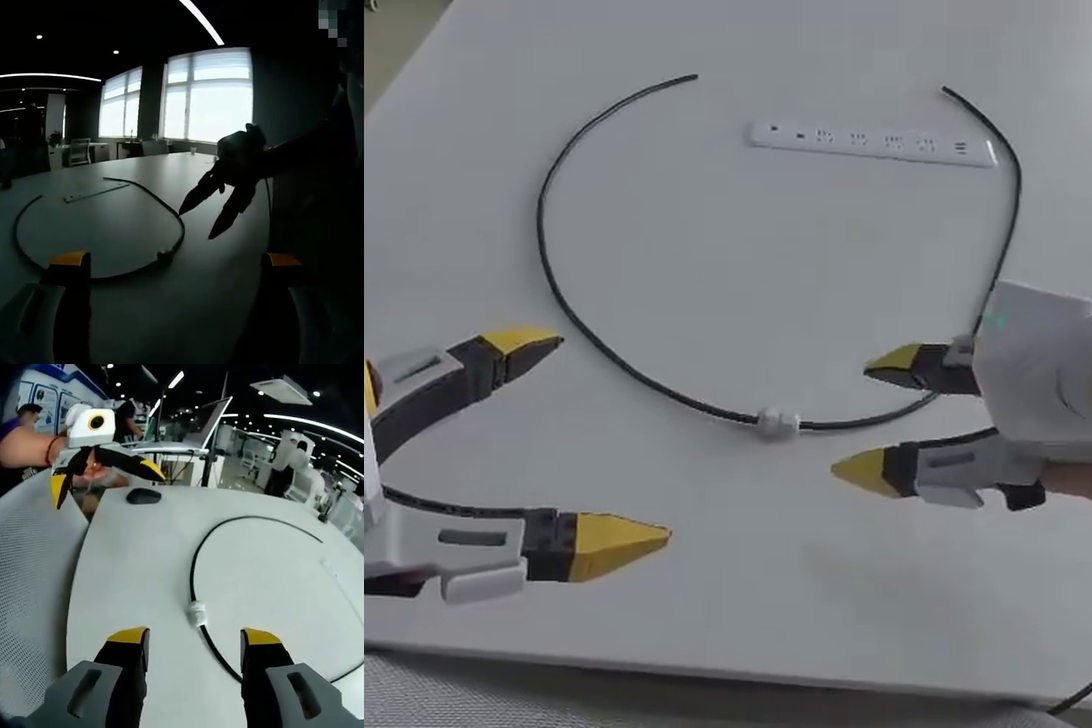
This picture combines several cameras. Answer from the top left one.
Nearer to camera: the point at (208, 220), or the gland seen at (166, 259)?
The gland seen at (166, 259).
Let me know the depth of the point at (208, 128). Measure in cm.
267.7 centimeters.
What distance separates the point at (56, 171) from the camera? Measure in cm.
80.6 centimeters.
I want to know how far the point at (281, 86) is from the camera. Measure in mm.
1731 millimeters.
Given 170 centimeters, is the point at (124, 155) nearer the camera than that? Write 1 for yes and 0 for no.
0
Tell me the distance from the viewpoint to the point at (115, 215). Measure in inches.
16.1 inches.
